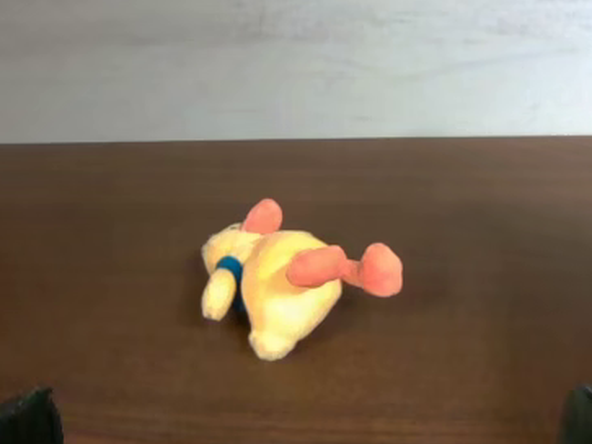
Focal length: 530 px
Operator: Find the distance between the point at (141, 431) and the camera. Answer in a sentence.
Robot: The depth is 0.296 m.
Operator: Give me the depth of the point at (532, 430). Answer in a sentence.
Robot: It's roughly 0.272 m from the lens.
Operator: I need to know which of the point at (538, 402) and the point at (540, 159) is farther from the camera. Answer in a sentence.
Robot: My answer is the point at (540, 159).
